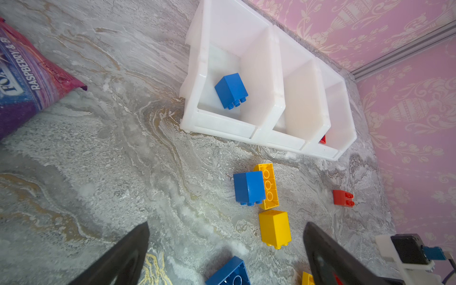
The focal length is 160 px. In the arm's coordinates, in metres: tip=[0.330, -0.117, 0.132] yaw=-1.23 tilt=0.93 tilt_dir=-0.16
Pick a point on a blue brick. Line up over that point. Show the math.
Blue brick: pixel (249, 184)
Going straight down, the gripper lands at: (172, 212)
Error right in the image ~ 0.094 m
Error up in the image ~ 0.031 m
Image right, in the arm's axes = (cos(yaw), sin(yaw)) = (cos(-1.23), sin(-1.23)) = (0.334, -0.942)
Image up, in the arm's axes = (-sin(yaw), cos(yaw)) = (0.942, 0.334)
Move = error right * image right + error up * image up = 0.094 * (0.334, -0.942) + 0.031 * (0.942, 0.334) = (0.061, -0.078) m
New position = tip + move = (0.330, -0.117) + (0.061, -0.078) = (0.391, -0.195) m
Length of the move = sqrt(0.061**2 + (-0.078)**2) = 0.099 m
Lined up before the move (within 0.02 m)? 0.099 >= 0.02, so no
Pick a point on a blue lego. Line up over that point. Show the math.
Blue lego: pixel (231, 92)
Going straight down, the gripper lands at: (172, 212)
Error right in the image ~ 0.063 m
Error up in the image ~ 0.156 m
Image right, in the arm's axes = (cos(yaw), sin(yaw)) = (cos(-1.23), sin(-1.23)) = (0.334, -0.942)
Image up, in the arm's axes = (-sin(yaw), cos(yaw)) = (0.942, 0.334)
Move = error right * image right + error up * image up = 0.063 * (0.334, -0.942) + 0.156 * (0.942, 0.334) = (0.168, -0.007) m
New position = tip + move = (0.330, -0.117) + (0.168, -0.007) = (0.498, -0.124) m
Length of the move = sqrt(0.168**2 + (-0.007)**2) = 0.168 m
Lined up before the move (within 0.02 m)? 0.168 >= 0.02, so no
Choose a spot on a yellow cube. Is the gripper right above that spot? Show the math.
Yellow cube: pixel (274, 225)
Going straight down, the gripper lands at: (172, 212)
Error right in the image ~ 0.138 m
Error up in the image ~ -0.020 m
Image right, in the arm's axes = (cos(yaw), sin(yaw)) = (cos(-1.23), sin(-1.23)) = (0.334, -0.942)
Image up, in the arm's axes = (-sin(yaw), cos(yaw)) = (0.942, 0.334)
Move = error right * image right + error up * image up = 0.138 * (0.334, -0.942) + (-0.020) * (0.942, 0.334) = (0.027, -0.137) m
New position = tip + move = (0.330, -0.117) + (0.027, -0.137) = (0.357, -0.254) m
Length of the move = sqrt(0.027**2 + (-0.137)**2) = 0.140 m
Lined up (within 0.02 m)? 0.140 >= 0.02, so no
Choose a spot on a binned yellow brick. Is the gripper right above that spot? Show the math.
Binned yellow brick: pixel (306, 275)
Going straight down, the gripper lands at: (172, 212)
Error right in the image ~ 0.218 m
Error up in the image ~ -0.098 m
Image right, in the arm's axes = (cos(yaw), sin(yaw)) = (cos(-1.23), sin(-1.23)) = (0.334, -0.942)
Image up, in the arm's axes = (-sin(yaw), cos(yaw)) = (0.942, 0.334)
Move = error right * image right + error up * image up = 0.218 * (0.334, -0.942) + (-0.098) * (0.942, 0.334) = (-0.020, -0.238) m
New position = tip + move = (0.330, -0.117) + (-0.020, -0.238) = (0.310, -0.355) m
Length of the move = sqrt((-0.020)**2 + (-0.238)**2) = 0.239 m
Lined up (within 0.02 m)? 0.239 >= 0.02, so no
